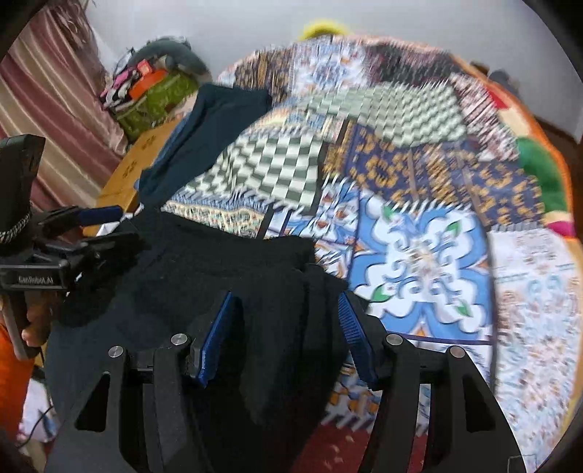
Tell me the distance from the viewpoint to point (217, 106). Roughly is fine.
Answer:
approx. 0.43m
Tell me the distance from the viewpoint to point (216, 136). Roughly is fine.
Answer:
approx. 0.40m
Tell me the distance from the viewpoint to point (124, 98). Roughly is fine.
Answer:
approx. 1.01m
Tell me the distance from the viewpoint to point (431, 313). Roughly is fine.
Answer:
approx. 0.14m
